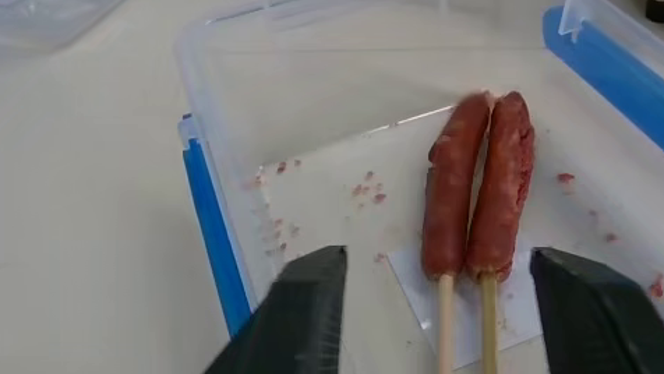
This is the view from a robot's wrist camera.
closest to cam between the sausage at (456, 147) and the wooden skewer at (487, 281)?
the wooden skewer
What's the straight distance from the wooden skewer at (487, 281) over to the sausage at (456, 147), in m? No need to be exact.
0.06 m
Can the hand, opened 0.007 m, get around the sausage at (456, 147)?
no
